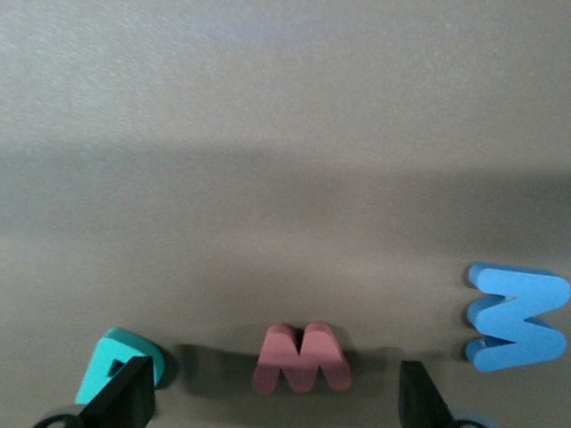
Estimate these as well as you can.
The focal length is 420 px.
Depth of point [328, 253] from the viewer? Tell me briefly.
Maybe 14.6 cm.
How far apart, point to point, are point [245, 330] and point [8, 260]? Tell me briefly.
Close to 9.1 cm.
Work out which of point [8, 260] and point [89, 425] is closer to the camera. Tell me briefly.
The nearer one is point [89, 425].
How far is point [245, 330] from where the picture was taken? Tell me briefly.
Roughly 15.4 cm.
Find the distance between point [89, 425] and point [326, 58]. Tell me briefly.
Straight line: 12.7 cm.
